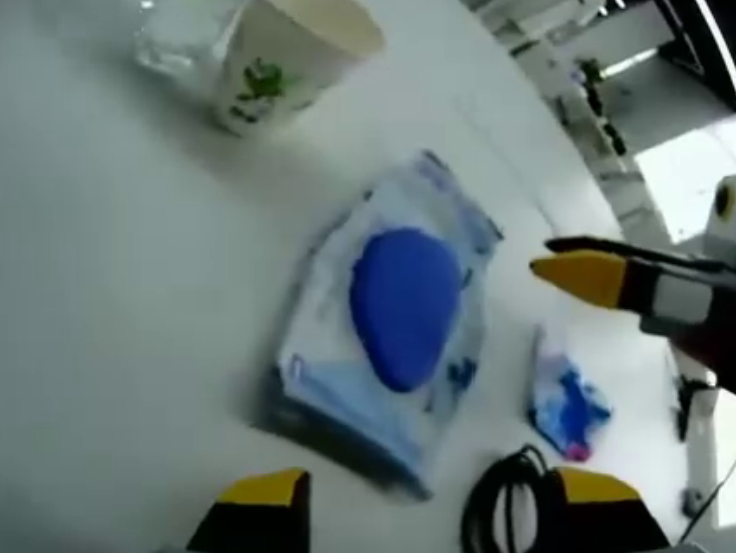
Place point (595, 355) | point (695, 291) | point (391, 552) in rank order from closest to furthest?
point (695, 291), point (391, 552), point (595, 355)

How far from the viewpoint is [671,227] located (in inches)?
102.39

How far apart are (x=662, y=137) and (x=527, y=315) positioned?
4.755 m

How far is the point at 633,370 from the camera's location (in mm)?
576

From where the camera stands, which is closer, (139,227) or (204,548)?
(204,548)

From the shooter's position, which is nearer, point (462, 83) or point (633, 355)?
point (462, 83)

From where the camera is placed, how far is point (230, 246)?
6.52 inches

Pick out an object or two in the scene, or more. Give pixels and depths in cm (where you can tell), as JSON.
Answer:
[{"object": "paper cup", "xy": [287, 49], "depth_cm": 13.4}, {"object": "coiled black cable", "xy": [508, 519]}, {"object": "clear glass", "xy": [187, 19]}, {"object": "small blue-pink wrapper", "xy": [567, 405], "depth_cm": 30.5}]

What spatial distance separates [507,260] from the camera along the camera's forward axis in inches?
13.24

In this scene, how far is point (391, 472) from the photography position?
0.172m

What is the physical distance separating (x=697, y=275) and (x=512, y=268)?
21.6cm

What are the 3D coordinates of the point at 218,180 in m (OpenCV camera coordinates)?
(-0.077, -0.049, 0.172)

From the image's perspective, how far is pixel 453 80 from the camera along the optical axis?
42.8cm

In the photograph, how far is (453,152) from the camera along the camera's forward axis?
1.129 ft

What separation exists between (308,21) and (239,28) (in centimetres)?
3.4

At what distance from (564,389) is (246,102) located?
346mm

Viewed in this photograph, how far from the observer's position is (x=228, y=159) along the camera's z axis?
0.180 metres

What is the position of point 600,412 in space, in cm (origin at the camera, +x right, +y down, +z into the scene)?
(24.3, 14.2, 31.2)
